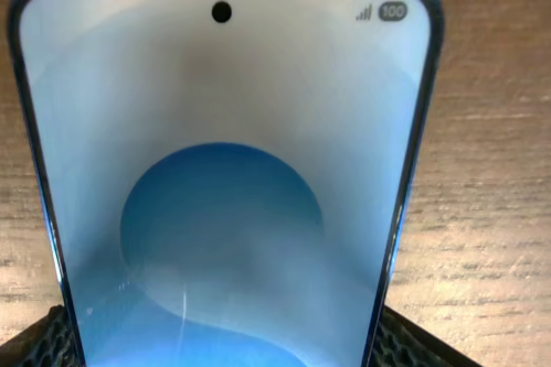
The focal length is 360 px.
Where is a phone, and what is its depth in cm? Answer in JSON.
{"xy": [226, 114], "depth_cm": 6.8}
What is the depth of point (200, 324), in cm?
8.7
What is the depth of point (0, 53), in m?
0.07
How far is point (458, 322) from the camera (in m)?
0.10
